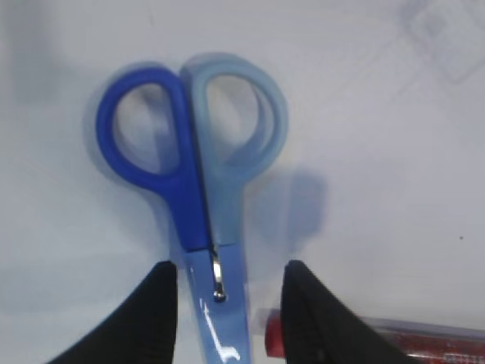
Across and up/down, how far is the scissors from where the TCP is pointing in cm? Left 0.9 centimetres / up 2.8 centimetres.
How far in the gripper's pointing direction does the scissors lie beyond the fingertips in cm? 0.9 centimetres.
